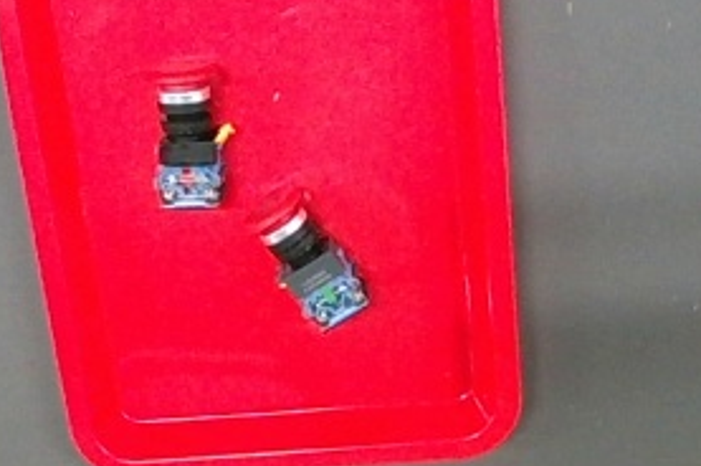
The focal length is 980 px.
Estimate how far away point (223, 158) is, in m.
0.562
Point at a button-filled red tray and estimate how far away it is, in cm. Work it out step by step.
Pixel: (165, 312)
Opposite edges: (28, 212), (507, 150)
Apparent span = √((507 - 28)² + (212 - 150)²) = 483 px
Actual span ≈ 27.0 cm
Distance = focal length · actual span / apparent span = 980 · 27.0 / 483 = 54.8 cm
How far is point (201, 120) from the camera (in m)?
0.533
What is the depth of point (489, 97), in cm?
52.7
